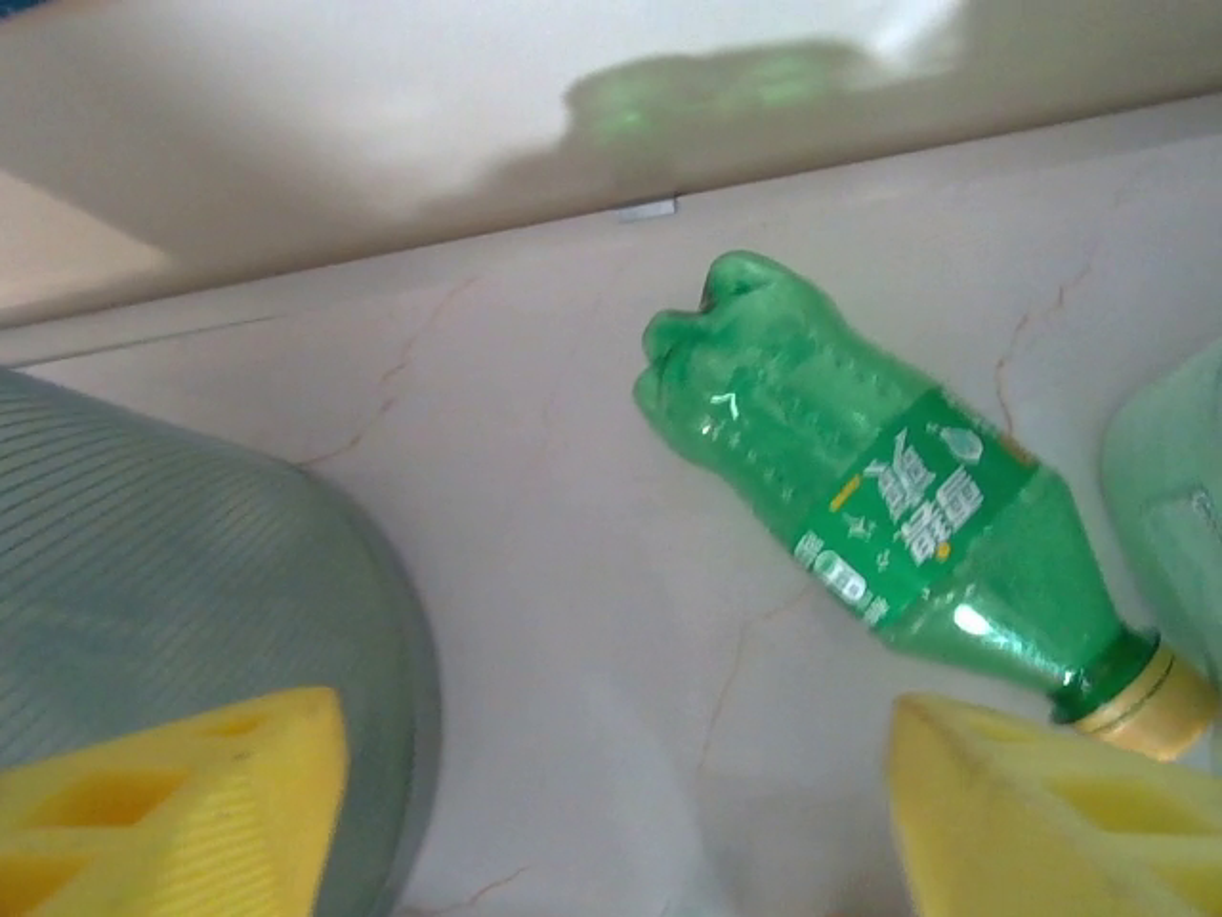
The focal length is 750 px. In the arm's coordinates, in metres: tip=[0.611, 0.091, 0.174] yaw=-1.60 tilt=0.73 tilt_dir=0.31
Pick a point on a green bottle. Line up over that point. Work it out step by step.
Green bottle: pixel (940, 533)
Going straight down, the gripper lands at: (752, 666)
Offset right in the image ~ 0.050 m
Offset up in the image ~ 0.032 m
Image right, in the arm's axes = (cos(yaw), sin(yaw)) = (cos(-1.60), sin(-1.60)) = (-0.029, -1.000)
Image up, in the arm's axes = (-sin(yaw), cos(yaw)) = (1.000, -0.029)
Move = offset right * image right + offset up * image up = 0.050 * (-0.029, -1.000) + 0.032 * (1.000, -0.029) = (0.031, -0.051) m
New position = tip + move = (0.611, 0.091) + (0.031, -0.051) = (0.642, 0.040) m
Distance to move = sqrt(0.031**2 + (-0.051)**2) = 0.060 m
Lined up already (within 0.02 m)? 0.060 >= 0.02, so no
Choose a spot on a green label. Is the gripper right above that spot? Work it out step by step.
Green label: pixel (940, 472)
Going straight down, the gripper lands at: (752, 666)
Offset right in the image ~ 0.052 m
Offset up in the image ~ 0.048 m
Image right, in the arm's axes = (cos(yaw), sin(yaw)) = (cos(-1.60), sin(-1.60)) = (-0.029, -1.000)
Image up, in the arm's axes = (-sin(yaw), cos(yaw)) = (1.000, -0.029)
Move = offset right * image right + offset up * image up = 0.052 * (-0.029, -1.000) + 0.048 * (1.000, -0.029) = (0.046, -0.053) m
New position = tip + move = (0.611, 0.091) + (0.046, -0.053) = (0.657, 0.038) m
Distance to move = sqrt(0.046**2 + (-0.053)**2) = 0.070 m
Lined up (within 0.02 m)? 0.070 >= 0.02, so no
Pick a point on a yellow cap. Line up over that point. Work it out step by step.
Yellow cap: pixel (1159, 715)
Going straight down, the gripper lands at: (752, 666)
Offset right in the image ~ 0.094 m
Offset up in the image ~ -0.006 m
Image right, in the arm's axes = (cos(yaw), sin(yaw)) = (cos(-1.60), sin(-1.60)) = (-0.029, -1.000)
Image up, in the arm's axes = (-sin(yaw), cos(yaw)) = (1.000, -0.029)
Move = offset right * image right + offset up * image up = 0.094 * (-0.029, -1.000) + (-0.006) * (1.000, -0.029) = (-0.009, -0.094) m
New position = tip + move = (0.611, 0.091) + (-0.009, -0.094) = (0.602, -0.003) m
Distance to move = sqrt((-0.009)**2 + (-0.094)**2) = 0.094 m
Lined up already (within 0.02 m)? 0.094 >= 0.02, so no
